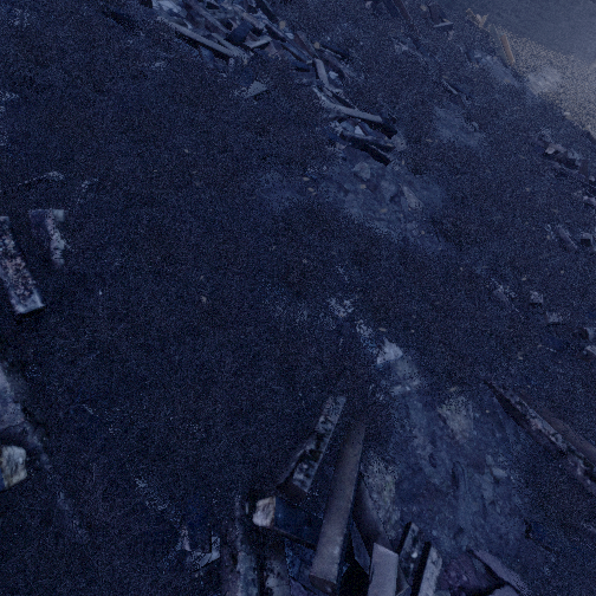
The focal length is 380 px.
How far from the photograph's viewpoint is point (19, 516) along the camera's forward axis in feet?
7.28

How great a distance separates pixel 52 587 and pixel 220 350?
178 centimetres

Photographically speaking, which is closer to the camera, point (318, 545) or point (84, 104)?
point (318, 545)

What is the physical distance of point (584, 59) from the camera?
916 inches

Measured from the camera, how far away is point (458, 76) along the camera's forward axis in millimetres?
11003

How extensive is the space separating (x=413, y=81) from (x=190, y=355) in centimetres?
925

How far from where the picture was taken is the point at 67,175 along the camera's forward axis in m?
3.39

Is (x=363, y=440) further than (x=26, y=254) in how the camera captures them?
Yes

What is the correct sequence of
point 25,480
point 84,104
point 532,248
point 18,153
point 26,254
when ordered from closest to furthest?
point 25,480, point 26,254, point 18,153, point 84,104, point 532,248

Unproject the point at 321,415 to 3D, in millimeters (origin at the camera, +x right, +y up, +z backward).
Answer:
(193, -1027, -3373)

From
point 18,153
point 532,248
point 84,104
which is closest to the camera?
point 18,153

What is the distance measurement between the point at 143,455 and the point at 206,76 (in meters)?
5.11

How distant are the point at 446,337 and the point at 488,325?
699 millimetres

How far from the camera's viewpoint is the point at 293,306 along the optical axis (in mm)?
4114

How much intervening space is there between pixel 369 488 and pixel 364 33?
10931mm

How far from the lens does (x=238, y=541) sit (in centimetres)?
266

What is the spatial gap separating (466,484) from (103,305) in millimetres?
3925

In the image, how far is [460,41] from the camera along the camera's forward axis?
13.4 meters

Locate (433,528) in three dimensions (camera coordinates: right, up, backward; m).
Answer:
(1.23, -2.11, -3.62)

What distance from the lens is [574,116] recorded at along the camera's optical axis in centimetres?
1434

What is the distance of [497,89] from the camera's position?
11.9 metres

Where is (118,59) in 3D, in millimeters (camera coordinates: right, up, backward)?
(-2462, 3267, -4955)

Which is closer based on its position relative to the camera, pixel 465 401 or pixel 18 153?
pixel 18 153
